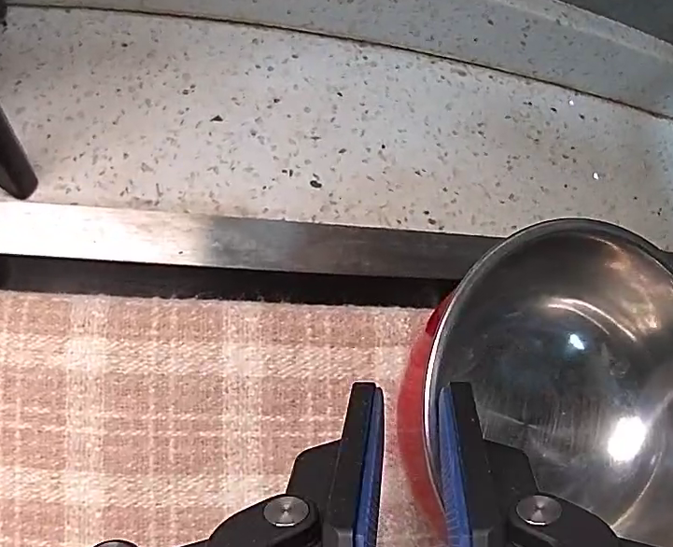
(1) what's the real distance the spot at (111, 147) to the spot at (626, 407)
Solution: About 8.1 inches, straight-line.
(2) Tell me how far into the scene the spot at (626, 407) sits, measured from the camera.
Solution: 6.3 inches from the camera.
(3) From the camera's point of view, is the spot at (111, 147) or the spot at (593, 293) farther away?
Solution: My answer is the spot at (111, 147).
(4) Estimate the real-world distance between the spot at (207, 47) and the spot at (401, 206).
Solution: I get 4.3 inches.
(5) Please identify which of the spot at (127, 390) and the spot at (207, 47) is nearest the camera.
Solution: Closer: the spot at (127, 390)
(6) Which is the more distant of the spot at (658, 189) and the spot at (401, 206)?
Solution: I'd go with the spot at (658, 189).
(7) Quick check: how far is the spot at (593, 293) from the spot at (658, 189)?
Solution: 6.9 inches or so.
